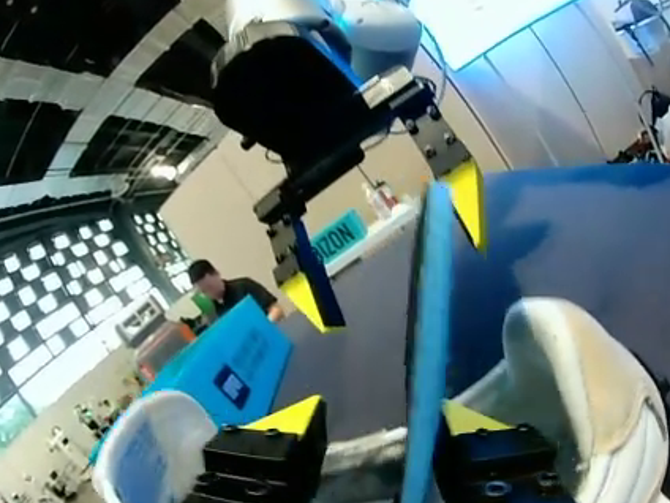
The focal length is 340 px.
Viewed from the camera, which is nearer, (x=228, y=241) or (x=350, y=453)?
(x=350, y=453)

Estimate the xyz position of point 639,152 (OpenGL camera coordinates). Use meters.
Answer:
(2.173, 0.790, -1.602)

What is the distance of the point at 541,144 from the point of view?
188.2 centimetres

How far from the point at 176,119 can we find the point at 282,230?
7.418 meters

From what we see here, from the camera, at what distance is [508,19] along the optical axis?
127.1 centimetres

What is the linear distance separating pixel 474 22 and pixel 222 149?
74.82 inches

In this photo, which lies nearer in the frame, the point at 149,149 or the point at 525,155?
the point at 525,155

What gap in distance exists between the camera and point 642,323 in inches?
5.82

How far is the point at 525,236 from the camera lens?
0.388m

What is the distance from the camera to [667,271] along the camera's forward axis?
156 mm

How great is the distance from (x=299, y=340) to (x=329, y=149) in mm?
548

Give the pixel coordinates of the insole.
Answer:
[425, 302]

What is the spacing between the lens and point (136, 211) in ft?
23.660

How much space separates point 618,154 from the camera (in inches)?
69.58

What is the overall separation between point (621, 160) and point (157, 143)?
7.977 m

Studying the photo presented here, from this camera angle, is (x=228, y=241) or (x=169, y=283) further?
(x=169, y=283)

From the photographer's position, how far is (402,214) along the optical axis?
1.637 metres

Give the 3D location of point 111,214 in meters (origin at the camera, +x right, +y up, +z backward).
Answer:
(-5.530, 0.982, -6.850)
